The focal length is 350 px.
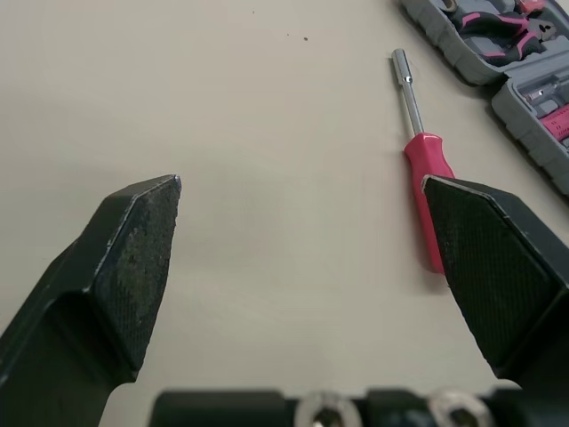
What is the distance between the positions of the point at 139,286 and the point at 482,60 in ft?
0.96

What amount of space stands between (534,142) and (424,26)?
0.13m

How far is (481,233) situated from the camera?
0.07 m

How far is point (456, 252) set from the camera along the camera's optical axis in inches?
3.14

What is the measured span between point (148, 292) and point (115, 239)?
0.02 meters

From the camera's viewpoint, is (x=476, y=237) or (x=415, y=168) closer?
(x=476, y=237)

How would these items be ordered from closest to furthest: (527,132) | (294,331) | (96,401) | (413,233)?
(96,401) → (294,331) → (413,233) → (527,132)

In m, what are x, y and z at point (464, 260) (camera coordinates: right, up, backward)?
(0.040, -0.011, -0.076)

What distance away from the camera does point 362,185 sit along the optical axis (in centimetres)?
18.0

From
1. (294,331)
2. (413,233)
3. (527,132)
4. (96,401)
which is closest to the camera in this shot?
(96,401)

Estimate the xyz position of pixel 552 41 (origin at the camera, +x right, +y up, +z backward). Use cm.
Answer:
(24.5, 15.6, -31.3)

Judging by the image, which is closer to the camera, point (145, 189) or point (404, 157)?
point (145, 189)

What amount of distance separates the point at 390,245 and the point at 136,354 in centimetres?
12.8

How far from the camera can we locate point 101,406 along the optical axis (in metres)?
0.06

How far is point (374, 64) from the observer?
0.778 feet

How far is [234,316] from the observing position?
0.12m

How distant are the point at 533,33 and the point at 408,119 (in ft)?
0.62

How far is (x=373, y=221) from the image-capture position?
6.73 inches

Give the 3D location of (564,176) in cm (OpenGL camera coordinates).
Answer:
(19.5, 2.5, -23.8)

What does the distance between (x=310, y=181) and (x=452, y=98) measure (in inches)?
5.93

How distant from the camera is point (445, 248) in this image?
8.5 cm

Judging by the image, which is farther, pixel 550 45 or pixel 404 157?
pixel 550 45

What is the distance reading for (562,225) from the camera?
221 mm
